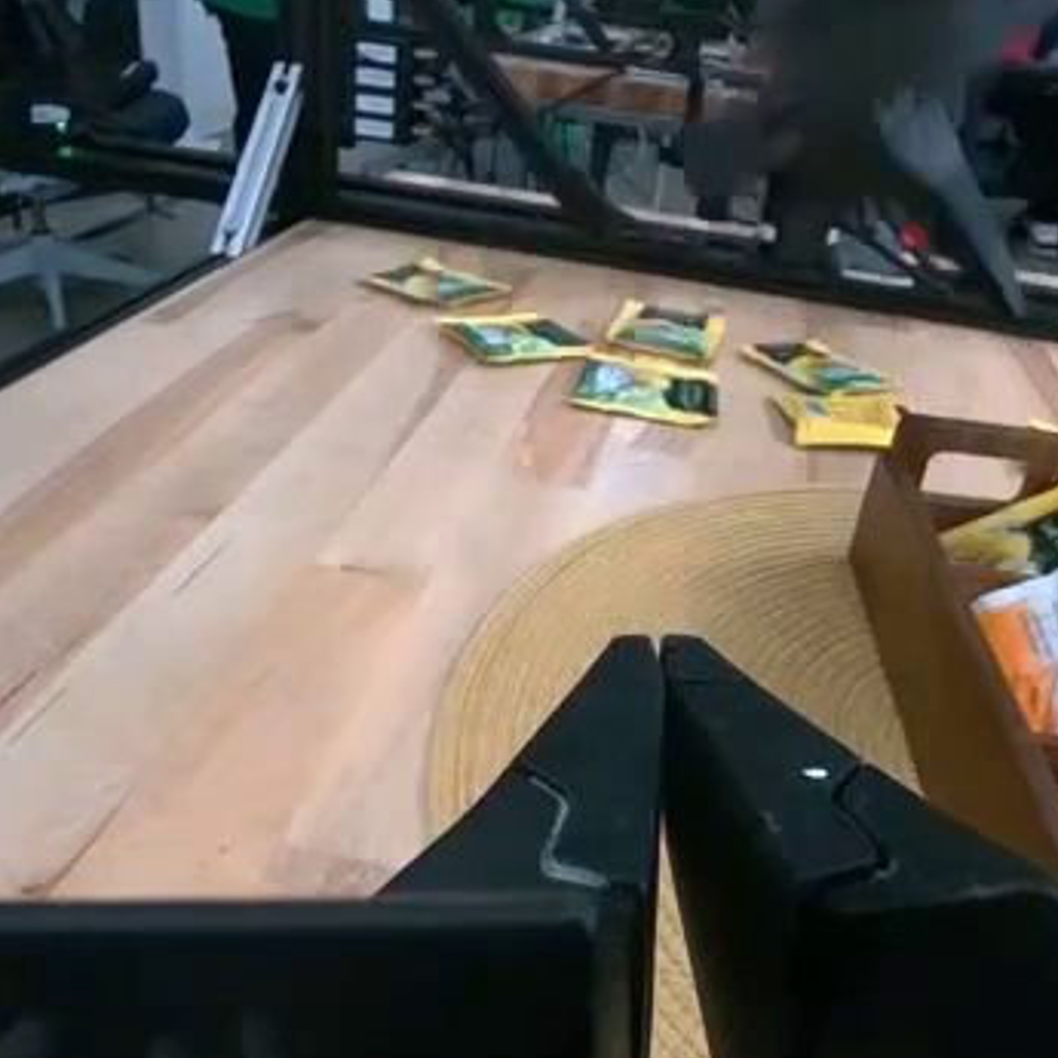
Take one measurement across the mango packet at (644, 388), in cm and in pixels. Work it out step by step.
True size: about 7.5 cm
Edge pixels: (577, 377), (716, 401)
Size in the image = sqrt((716 - 577)^2 + (401 - 377)^2) = 141 px
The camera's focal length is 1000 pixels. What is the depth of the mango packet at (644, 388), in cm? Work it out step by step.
Depth = focal length * true size / size in the image = 1000 * 7.5 / 141 = 53.2 cm
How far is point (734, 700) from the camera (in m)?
0.09
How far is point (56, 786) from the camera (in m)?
0.27
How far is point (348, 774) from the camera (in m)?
0.28
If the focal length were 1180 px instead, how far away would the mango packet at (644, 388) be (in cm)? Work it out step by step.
Depth = focal length * true size / size in the image = 1180 * 7.5 / 141 = 62.8 cm
